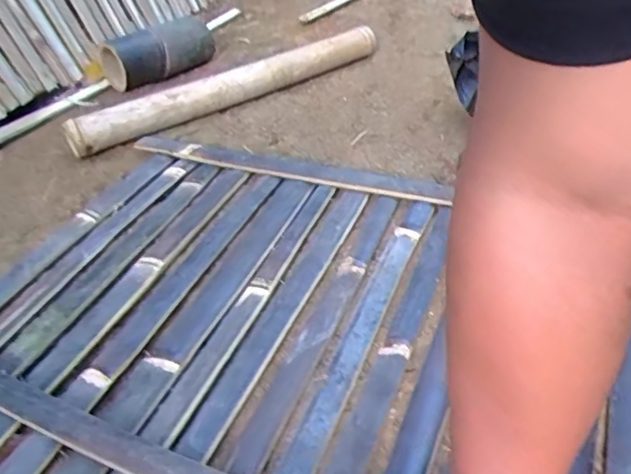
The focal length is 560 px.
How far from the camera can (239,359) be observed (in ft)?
1.73

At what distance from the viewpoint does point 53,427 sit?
477 millimetres

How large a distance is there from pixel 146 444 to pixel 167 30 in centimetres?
92.8

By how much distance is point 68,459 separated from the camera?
0.47 metres

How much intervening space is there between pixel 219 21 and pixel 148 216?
88.4 cm

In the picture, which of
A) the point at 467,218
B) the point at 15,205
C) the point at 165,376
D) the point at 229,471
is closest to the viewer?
the point at 467,218

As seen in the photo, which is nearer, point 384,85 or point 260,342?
point 260,342

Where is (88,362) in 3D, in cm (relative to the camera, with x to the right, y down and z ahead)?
(-22.8, 12.6, 56.1)

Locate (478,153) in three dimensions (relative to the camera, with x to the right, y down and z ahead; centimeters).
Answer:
(7.7, -4.0, 26.5)

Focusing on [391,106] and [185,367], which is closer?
[185,367]

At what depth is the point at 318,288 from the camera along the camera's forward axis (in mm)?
597

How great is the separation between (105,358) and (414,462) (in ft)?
1.02

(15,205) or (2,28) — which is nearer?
(15,205)

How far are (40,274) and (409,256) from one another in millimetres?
439

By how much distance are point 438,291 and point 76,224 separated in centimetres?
46.9

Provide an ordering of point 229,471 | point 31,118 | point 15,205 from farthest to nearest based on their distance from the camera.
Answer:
point 31,118, point 15,205, point 229,471

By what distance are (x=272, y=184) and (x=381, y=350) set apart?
0.32m

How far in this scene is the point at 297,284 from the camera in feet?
1.97

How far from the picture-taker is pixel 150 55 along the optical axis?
3.512 ft

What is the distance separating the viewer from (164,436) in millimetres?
475

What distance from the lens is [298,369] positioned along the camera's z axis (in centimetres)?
51.4

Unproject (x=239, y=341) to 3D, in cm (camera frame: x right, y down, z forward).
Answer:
(-7.4, 10.3, 54.9)

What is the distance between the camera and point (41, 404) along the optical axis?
0.50 m
